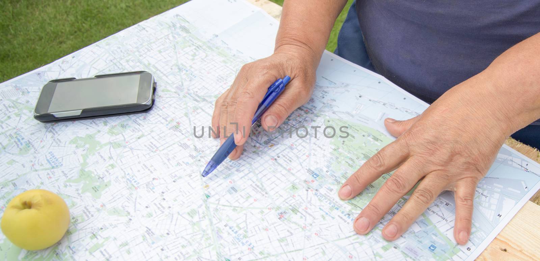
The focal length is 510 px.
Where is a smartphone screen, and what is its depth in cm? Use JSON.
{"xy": [95, 93], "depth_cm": 52.2}
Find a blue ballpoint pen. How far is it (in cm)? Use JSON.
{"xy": [258, 115], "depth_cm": 49.3}
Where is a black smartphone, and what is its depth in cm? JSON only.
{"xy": [96, 96], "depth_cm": 51.9}
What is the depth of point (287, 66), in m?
0.519
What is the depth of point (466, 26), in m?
0.484
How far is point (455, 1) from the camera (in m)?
0.479
